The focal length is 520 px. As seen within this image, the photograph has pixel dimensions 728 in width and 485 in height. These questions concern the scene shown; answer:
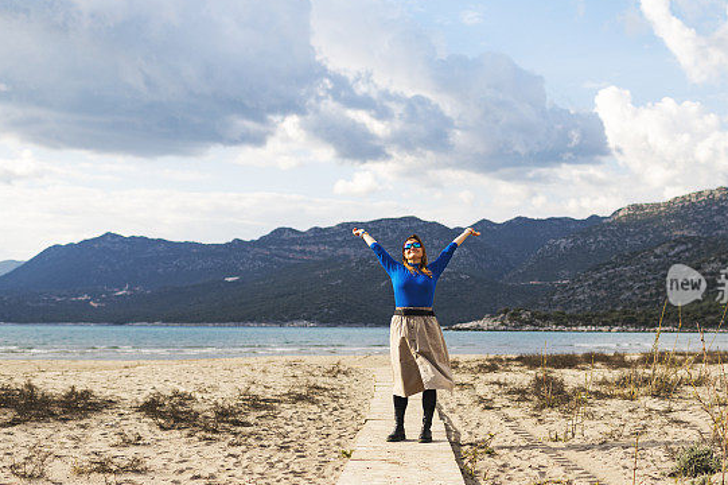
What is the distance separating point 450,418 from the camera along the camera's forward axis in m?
9.22

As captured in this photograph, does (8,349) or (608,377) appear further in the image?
(8,349)

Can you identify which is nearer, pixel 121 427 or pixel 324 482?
pixel 324 482

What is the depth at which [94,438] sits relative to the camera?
25.6 ft

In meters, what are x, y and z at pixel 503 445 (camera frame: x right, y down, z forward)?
(2.00, 2.90, 6.99)

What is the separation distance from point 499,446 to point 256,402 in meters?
5.97

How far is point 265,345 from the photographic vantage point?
46283 mm

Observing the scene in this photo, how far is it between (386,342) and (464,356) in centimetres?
1874

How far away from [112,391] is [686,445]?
39.1 feet

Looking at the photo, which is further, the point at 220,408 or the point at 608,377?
the point at 608,377

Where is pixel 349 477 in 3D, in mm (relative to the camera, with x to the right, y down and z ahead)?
(-137, 2391, 5127)

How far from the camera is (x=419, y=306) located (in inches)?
250

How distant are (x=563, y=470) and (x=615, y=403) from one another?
4.83m

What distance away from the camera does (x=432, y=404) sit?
643 cm

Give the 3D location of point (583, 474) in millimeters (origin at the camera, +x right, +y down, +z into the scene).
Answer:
(2467, 2617, 5382)

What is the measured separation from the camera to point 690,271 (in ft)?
233

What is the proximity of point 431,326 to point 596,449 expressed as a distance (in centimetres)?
288

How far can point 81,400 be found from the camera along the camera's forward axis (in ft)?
34.5

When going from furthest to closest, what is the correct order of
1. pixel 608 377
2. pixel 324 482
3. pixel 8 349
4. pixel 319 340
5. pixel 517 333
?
pixel 517 333, pixel 319 340, pixel 8 349, pixel 608 377, pixel 324 482

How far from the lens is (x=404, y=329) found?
634 centimetres

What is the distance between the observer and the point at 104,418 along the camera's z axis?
9.31 m

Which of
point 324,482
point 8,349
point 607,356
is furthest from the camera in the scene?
point 8,349

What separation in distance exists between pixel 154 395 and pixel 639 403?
10.1 meters
